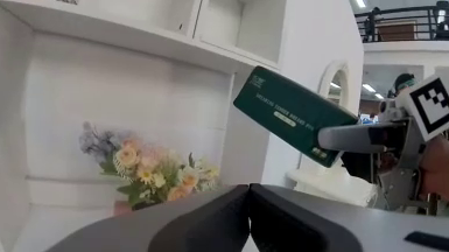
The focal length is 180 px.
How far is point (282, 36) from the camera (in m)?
0.53
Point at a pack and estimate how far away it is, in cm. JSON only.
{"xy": [288, 114], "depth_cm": 22.6}
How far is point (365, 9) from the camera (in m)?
4.34
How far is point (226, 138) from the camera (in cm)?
71.5
